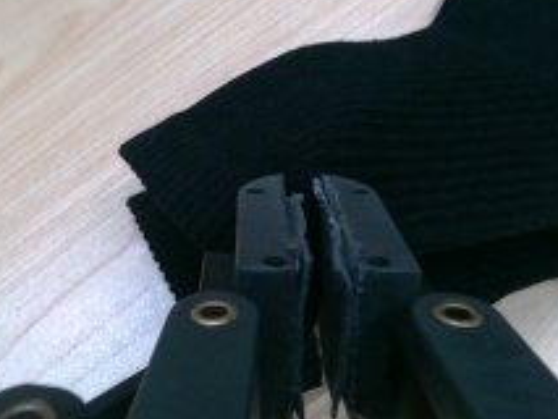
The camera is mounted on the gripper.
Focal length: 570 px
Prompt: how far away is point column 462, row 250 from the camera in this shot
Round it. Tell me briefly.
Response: About 6 in.

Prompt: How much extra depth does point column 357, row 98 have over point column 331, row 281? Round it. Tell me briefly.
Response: Estimated 3 in.

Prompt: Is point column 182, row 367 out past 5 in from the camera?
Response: no

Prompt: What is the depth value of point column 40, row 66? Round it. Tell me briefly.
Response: About 8 in.

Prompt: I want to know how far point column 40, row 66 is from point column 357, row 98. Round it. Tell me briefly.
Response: Roughly 5 in in a straight line.

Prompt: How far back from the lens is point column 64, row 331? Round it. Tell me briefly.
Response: Looks like 6 in.

